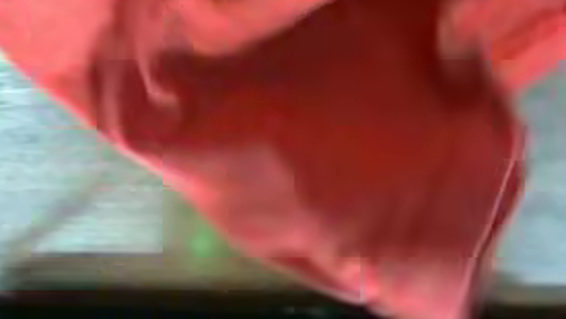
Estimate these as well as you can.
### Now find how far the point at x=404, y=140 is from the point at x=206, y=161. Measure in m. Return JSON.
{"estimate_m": 0.046}

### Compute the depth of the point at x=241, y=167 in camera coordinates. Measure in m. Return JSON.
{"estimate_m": 0.157}

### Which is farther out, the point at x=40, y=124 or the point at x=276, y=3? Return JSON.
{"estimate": "point at x=40, y=124"}

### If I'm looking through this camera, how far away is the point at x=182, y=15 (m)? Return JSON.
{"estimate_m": 0.145}

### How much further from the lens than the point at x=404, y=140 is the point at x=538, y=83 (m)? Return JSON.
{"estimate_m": 0.039}

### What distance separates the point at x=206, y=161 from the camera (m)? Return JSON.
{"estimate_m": 0.158}

